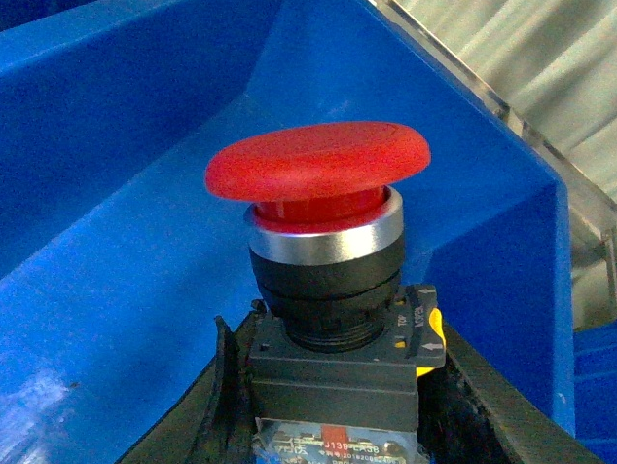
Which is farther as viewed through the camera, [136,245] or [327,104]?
[327,104]

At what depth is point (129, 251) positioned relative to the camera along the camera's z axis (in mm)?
310

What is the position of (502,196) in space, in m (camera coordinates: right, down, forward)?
(0.207, -0.038, 0.412)

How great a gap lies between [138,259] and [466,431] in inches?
11.59

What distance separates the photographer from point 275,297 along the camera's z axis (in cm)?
7.2

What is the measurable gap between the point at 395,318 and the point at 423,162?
0.032m

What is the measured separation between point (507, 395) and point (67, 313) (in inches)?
11.35

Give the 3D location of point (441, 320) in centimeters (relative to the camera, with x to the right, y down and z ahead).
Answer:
(2.8, 1.9, 8.1)

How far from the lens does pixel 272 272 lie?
0.070m

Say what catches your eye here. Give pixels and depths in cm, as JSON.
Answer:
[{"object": "silver collar", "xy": [325, 236], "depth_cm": 6.5}, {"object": "small label", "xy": [334, 445], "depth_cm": 7.5}]

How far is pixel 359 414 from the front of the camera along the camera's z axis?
0.237 ft

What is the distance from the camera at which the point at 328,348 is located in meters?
0.073

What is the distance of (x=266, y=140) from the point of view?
0.076 m

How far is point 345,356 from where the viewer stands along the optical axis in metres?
0.072

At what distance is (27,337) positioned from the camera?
0.251m

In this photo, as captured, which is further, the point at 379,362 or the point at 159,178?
the point at 159,178

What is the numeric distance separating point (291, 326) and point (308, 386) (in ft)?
0.038

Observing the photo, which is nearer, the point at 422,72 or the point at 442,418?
the point at 442,418
